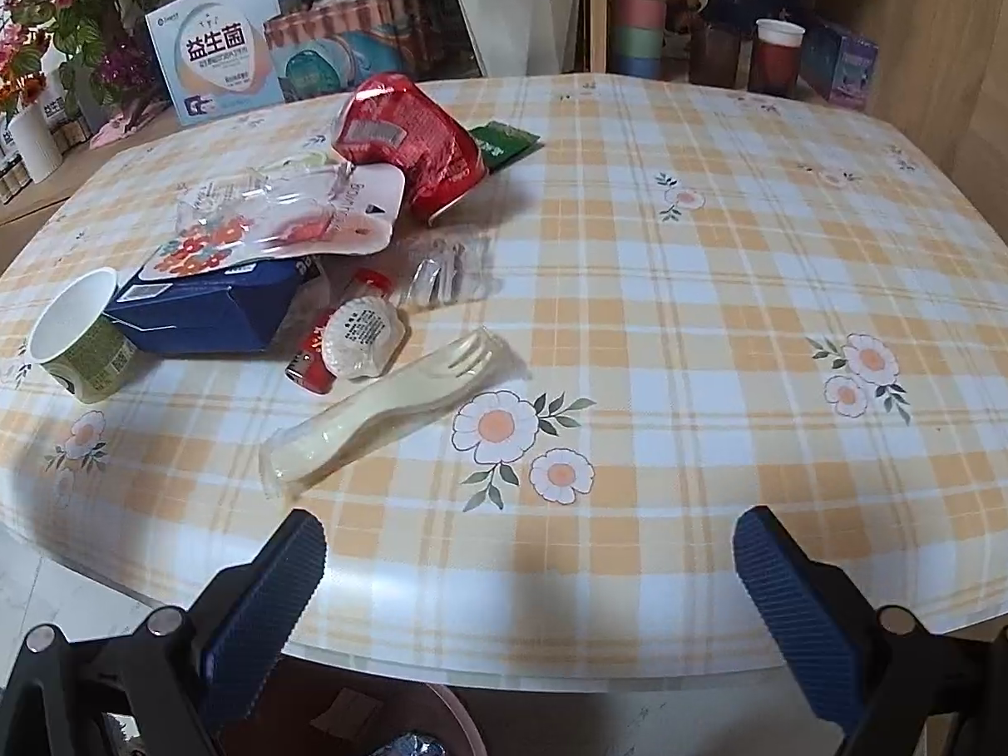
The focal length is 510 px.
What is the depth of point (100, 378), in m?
0.241
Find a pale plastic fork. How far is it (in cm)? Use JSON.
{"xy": [445, 378], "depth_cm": 23.8}
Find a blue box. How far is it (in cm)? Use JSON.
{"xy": [232, 310], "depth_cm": 22.5}
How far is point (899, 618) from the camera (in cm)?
6.2
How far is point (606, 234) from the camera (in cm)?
32.3
